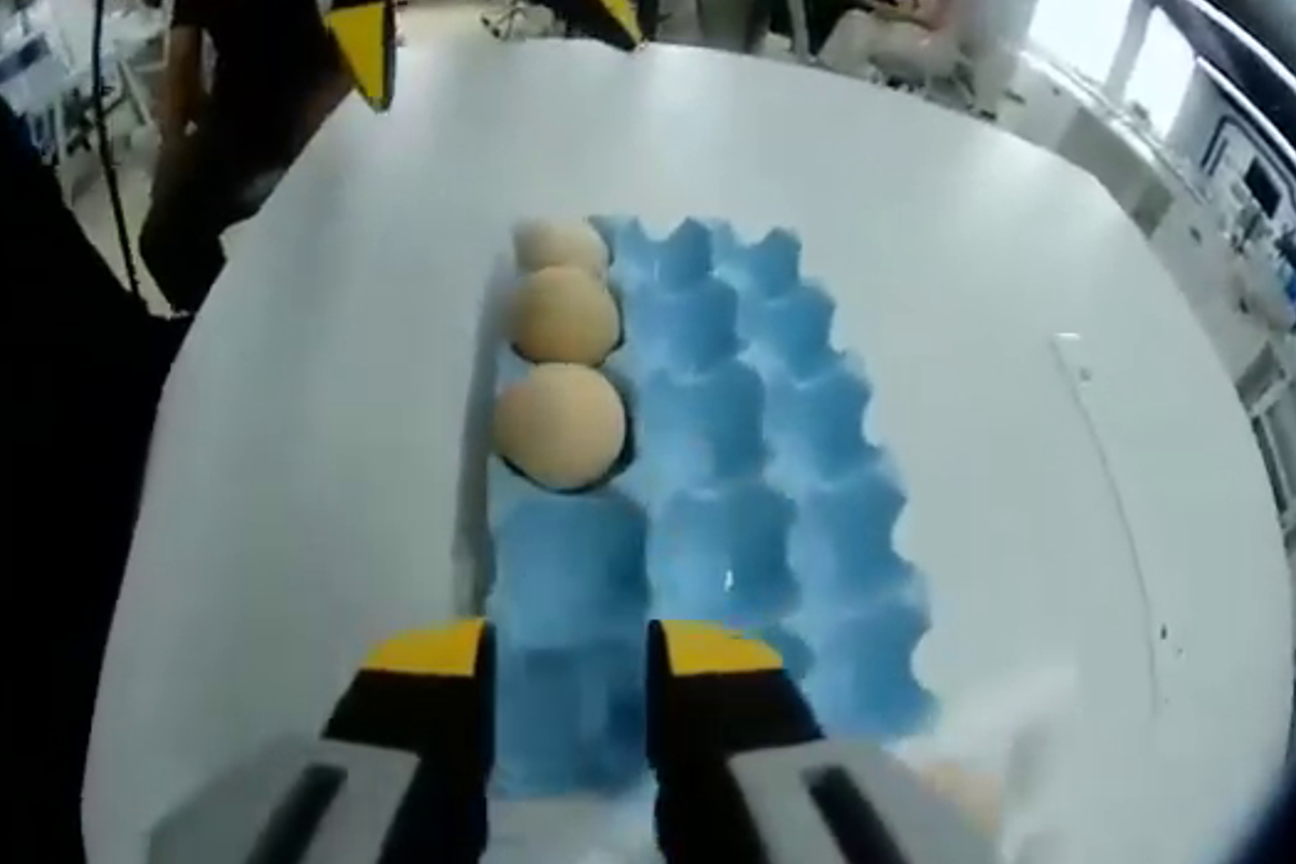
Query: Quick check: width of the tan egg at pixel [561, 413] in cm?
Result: about 4.0 cm
